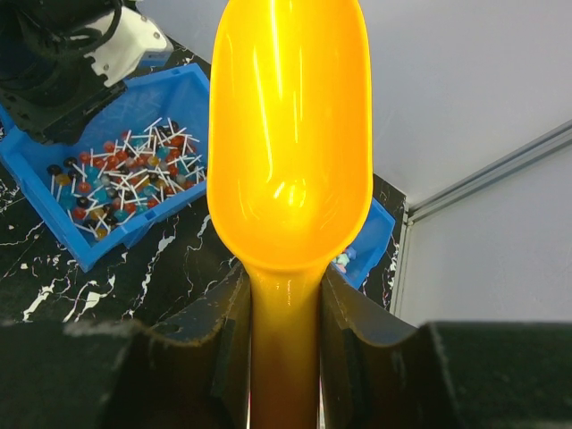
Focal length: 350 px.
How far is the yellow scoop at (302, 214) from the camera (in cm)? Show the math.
Actual size ≈ 5.0 cm
Opposite edges: (211, 214), (365, 214)
Apparent size = 365 - 211 = 154 px
Distance = focal length * actual size / apparent size = 350 * 5.0 / 154 = 11.4 cm
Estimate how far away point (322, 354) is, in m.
0.110
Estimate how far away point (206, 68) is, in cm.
62.8
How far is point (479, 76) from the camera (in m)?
0.509
